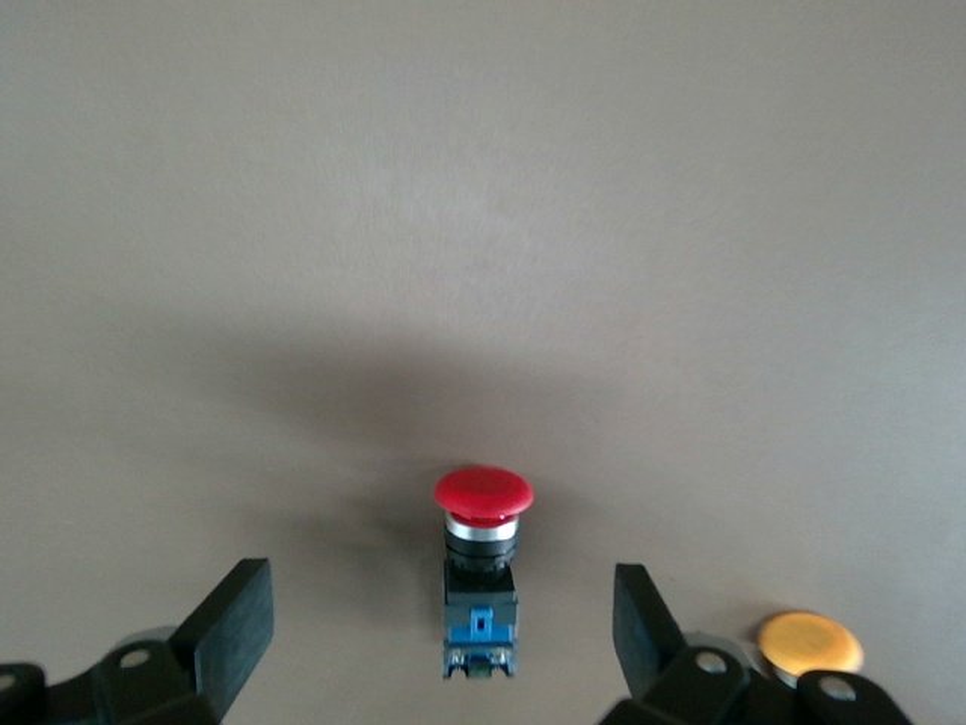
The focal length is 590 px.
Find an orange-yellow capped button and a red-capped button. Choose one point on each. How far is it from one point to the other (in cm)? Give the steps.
Orange-yellow capped button: at (809, 641), depth ≈ 25.7 cm
Red-capped button: at (483, 571), depth ≈ 22.6 cm
Gap in the image plane ≈ 15.1 cm
Depth gap = 25.7 - 22.6 = 3.1 cm
Distance = sqrt(gap in the image plane^2 + depth gap^2) = sqrt(15.1^2 + 3.1^2) = 15.4 cm
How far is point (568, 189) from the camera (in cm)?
24.0
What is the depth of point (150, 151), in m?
0.224
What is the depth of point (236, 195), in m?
0.229
